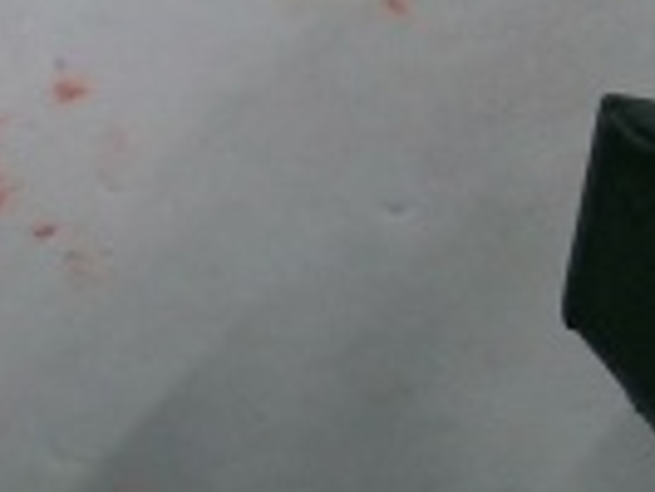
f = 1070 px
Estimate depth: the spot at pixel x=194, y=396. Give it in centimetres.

roughly 12.9 cm

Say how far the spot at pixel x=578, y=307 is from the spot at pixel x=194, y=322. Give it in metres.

roughly 0.047 m

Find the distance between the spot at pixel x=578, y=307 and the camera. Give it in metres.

roughly 0.107 m

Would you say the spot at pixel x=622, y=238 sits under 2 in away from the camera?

no

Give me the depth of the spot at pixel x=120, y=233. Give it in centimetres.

roughly 13.7 cm

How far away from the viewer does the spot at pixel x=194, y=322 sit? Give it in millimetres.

roughly 132 mm

